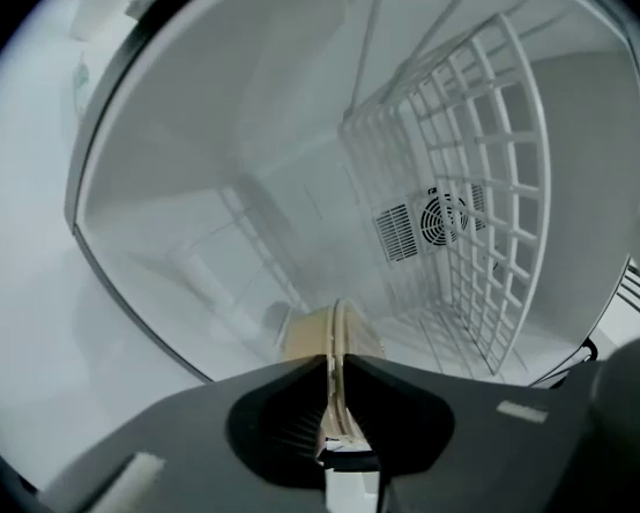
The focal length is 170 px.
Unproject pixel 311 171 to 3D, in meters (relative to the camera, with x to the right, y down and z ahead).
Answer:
(-0.012, -0.112, 0.221)

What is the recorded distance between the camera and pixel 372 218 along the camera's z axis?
245 millimetres

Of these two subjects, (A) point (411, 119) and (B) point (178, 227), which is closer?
(B) point (178, 227)

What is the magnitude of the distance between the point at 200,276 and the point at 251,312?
64 millimetres

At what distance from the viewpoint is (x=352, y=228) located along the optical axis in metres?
0.254

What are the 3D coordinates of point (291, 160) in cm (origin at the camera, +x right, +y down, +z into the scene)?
(-3.8, -12.6, 21.4)

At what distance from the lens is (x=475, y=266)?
161mm

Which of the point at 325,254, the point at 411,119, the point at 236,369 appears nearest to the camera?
the point at 236,369

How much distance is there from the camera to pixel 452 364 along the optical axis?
0.629ft

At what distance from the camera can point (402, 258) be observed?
26.8cm

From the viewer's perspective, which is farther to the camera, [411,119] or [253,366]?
[411,119]

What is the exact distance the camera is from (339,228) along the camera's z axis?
0.255 meters

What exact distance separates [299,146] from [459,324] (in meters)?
0.370

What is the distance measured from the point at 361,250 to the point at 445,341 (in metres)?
0.211

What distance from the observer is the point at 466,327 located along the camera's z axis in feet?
0.722

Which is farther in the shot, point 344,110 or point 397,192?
point 397,192

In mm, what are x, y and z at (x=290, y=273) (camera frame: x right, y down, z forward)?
(-47, 26, 275)

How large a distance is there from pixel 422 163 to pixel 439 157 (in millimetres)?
27

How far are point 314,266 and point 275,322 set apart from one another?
116mm

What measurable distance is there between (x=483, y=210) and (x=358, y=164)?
0.709 ft

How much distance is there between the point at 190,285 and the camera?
12.3cm

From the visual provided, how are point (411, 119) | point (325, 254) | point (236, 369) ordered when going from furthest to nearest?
point (325, 254) → point (411, 119) → point (236, 369)

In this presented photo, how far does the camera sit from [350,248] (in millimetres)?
269
